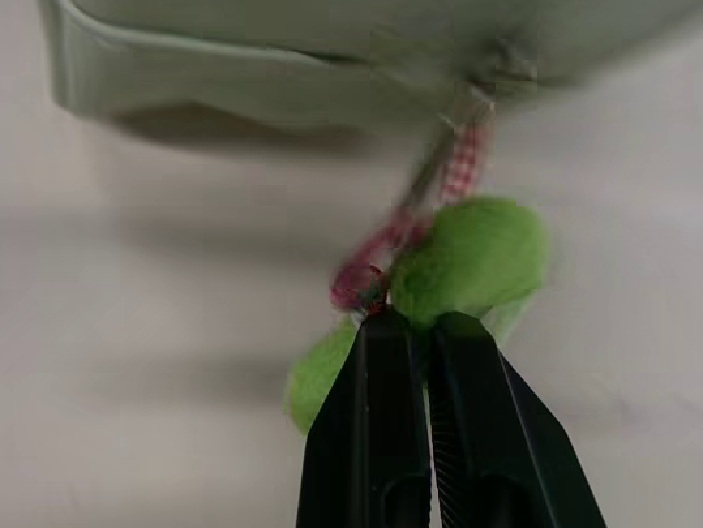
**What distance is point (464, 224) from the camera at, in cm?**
I'd say 9.5 centimetres.

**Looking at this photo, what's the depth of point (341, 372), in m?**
The depth is 0.076 metres.

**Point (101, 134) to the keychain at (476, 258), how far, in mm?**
Close to 98 millimetres.

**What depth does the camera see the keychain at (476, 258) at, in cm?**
It's 9.4 centimetres away.

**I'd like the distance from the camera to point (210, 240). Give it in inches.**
Maybe 5.5 inches.

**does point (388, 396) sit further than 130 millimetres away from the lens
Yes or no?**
no

